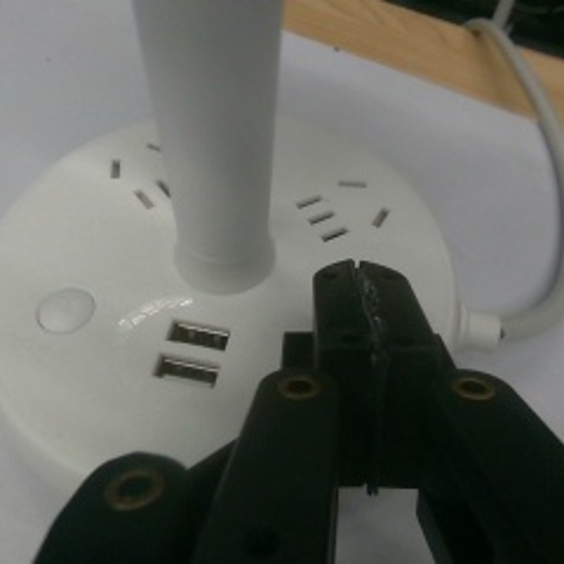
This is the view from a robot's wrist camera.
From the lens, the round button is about 11cm away.
